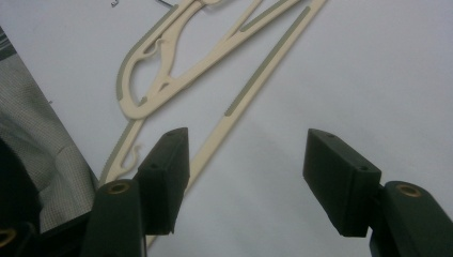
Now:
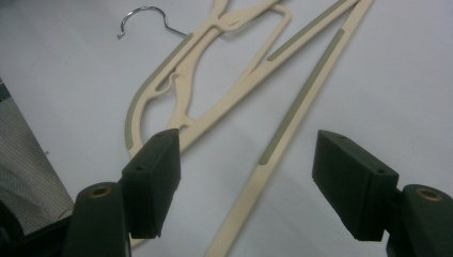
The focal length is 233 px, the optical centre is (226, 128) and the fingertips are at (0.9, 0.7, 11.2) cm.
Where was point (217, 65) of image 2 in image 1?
[198, 34]
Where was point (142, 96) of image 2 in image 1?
[132, 58]
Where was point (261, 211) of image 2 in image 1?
[223, 152]
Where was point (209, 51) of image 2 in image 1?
[192, 22]
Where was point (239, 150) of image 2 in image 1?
[210, 104]
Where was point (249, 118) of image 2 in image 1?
[221, 79]
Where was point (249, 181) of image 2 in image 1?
[215, 129]
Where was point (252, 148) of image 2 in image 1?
[221, 102]
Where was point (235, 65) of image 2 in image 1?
[213, 35]
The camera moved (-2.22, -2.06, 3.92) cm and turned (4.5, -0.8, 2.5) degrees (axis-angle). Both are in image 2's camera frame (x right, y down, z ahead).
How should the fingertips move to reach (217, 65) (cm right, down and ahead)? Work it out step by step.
In image 1: (198, 34)
Lens distortion: small
With the camera's turn undone = (198, 34) rotated by (-4.5, 0.8, -2.5) degrees = (198, 56)
Disparity in x = 198 − 217 = -19 px
Pixels from centre = 198 − 226 = -28 px
Depth = (focal length × move right − pixels from centre × move ahead) ÷ disparity = (233 × (-2.22) − (-28) × 3.92) ÷ (-19) = (-517.26 − (-109.76)) ÷ (-19) = -407.5 ÷ (-19) = 21.4 cm
Right of the camera = (x − centre x) × depth ÷ focal length = (217 − 226) × 21.4 ÷ 233 = -0.8 cm
Down from the camera = (y − centre y) × depth ÷ focal length = (65 − 128) × 21.4 ÷ 233 = -5.8 cm
Offset = (right, down, depth) − fingertips = (-0.8, -5.8, 21.4) − (0.9, 0.7, 11.2) = (-1.7, -6.5, 10.2) cm
Would the fingertips close on that exact spot? no
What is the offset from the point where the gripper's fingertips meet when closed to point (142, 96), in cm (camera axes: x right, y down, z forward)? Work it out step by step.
In image 1: (132, 58)
Lens distortion: small, but there's too little parallax to triangulate reliably
Depth by eye ≈ 19.7 cm
Right of the camera = (x − centre x) × depth ÷ focal length = (142 − 226) × 19.7 ÷ 233 = -7.1 cm
Down from the camera = (y − centre y) × depth ÷ focal length = (96 − 128) × 19.7 ÷ 233 = -2.7 cm
Offset = (right, down, depth) − fingertips = (-7.1, -2.7, 19.7) − (0.9, 0.7, 11.2) = (-8.0, -3.4, 8.5) cm
Would the fingertips close on that exact spot? no
